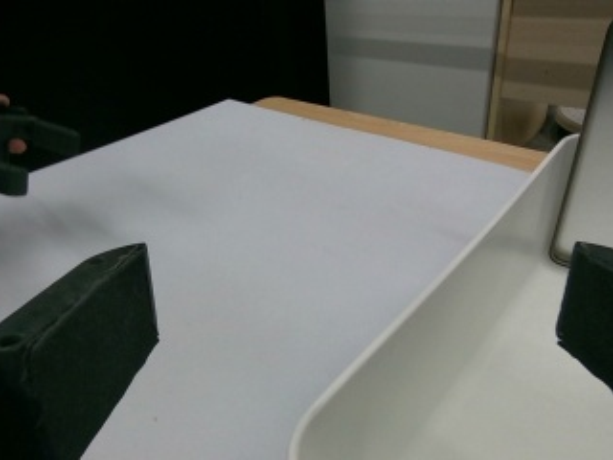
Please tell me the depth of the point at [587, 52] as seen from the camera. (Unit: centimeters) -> 121.2 centimeters.
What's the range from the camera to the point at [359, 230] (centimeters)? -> Close to 36.5 centimeters.
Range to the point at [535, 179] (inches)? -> The camera is 9.0 inches from the point at [535, 179].
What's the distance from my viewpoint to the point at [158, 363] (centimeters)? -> That's 27.1 centimeters.
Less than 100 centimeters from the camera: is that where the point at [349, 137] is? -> yes
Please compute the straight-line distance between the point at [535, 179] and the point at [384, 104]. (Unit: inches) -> They're about 64.9 inches apart.
